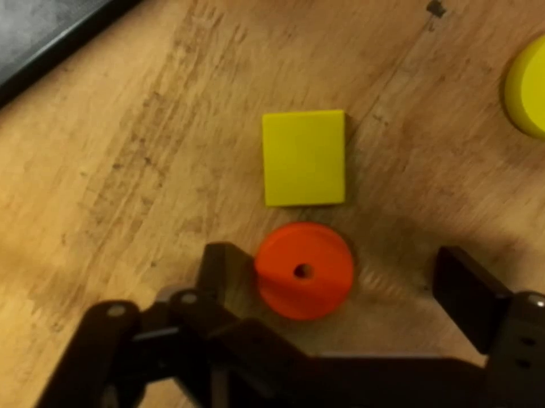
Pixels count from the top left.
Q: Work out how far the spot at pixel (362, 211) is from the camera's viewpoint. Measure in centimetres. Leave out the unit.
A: 15.7
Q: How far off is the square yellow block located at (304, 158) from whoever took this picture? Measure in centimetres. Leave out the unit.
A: 14.1
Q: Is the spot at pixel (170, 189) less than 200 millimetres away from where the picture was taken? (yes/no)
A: Yes.
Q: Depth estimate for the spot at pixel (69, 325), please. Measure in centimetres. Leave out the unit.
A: 15.9
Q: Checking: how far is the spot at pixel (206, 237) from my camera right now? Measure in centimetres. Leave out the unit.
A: 15.6
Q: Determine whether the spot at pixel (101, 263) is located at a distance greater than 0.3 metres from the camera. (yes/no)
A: No.
